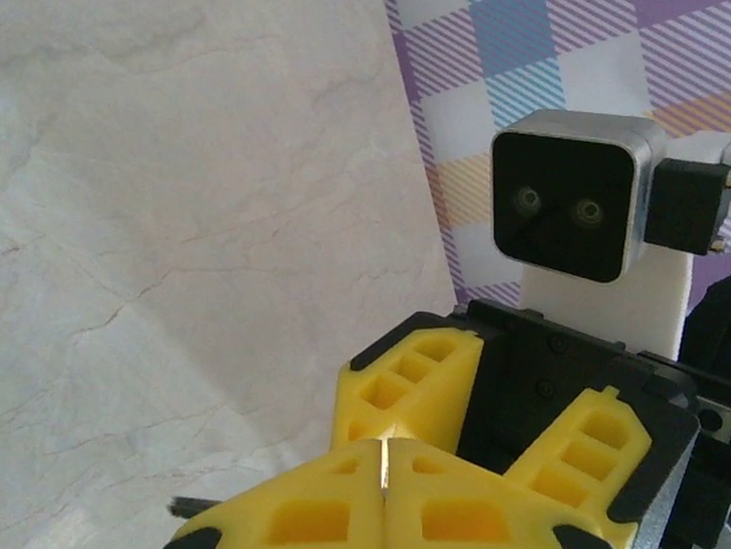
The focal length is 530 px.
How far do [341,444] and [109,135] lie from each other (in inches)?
9.02

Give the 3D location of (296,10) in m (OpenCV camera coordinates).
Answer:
(-0.058, -0.224, 0.445)

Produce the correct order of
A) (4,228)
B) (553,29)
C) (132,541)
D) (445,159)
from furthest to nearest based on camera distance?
(445,159)
(553,29)
(132,541)
(4,228)

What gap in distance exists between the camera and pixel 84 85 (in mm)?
269

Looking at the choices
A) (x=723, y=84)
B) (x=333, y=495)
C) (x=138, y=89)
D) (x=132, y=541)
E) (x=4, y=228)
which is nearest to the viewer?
(x=333, y=495)

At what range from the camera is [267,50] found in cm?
40.4

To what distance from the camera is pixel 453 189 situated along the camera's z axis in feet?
2.331

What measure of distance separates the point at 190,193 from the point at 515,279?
0.499 metres

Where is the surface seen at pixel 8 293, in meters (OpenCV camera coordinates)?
(-0.151, 0.008, 0.227)

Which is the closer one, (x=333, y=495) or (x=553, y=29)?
(x=333, y=495)

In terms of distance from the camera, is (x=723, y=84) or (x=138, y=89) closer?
(x=138, y=89)

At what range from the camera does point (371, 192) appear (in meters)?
0.518

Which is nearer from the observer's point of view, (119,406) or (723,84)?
(119,406)

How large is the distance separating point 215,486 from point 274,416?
0.063 metres

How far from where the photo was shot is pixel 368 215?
506 millimetres

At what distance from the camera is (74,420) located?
244 mm

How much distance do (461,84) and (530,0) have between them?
0.398 ft

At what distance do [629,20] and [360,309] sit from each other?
0.437 meters

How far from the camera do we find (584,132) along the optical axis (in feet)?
0.441

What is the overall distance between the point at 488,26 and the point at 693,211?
579mm

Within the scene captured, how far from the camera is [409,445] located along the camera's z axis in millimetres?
86

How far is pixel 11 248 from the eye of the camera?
0.754 ft

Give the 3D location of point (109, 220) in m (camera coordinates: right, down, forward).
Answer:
(-0.130, -0.028, 0.272)
